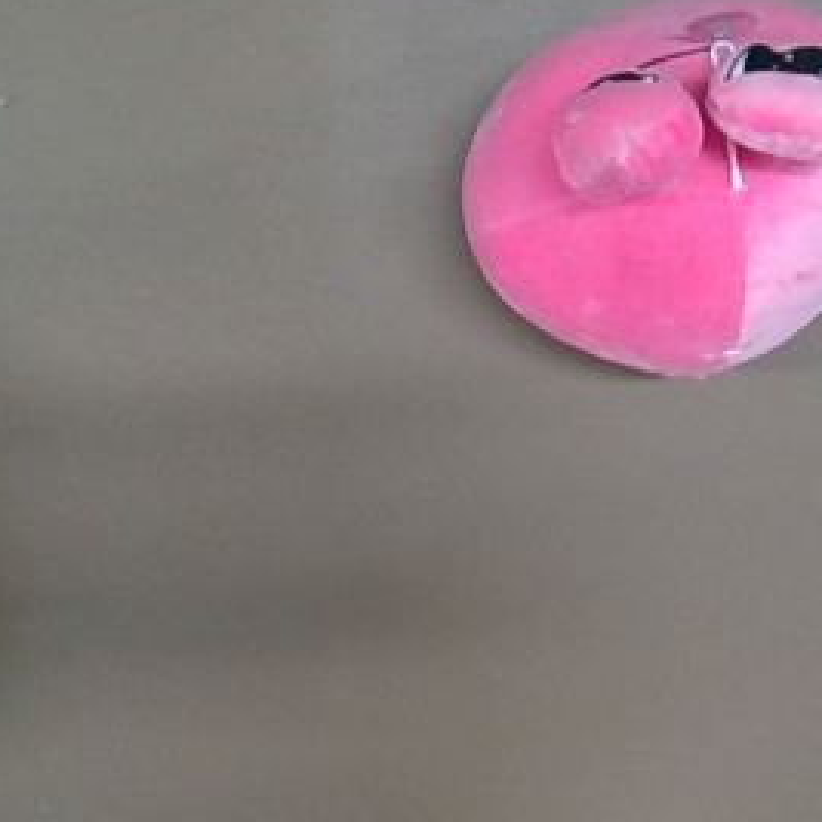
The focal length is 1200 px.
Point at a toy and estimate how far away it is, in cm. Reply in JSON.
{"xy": [688, 170], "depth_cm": 42.5}
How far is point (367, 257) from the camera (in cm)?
58.4
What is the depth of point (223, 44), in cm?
55.9
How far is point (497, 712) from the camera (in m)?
0.64
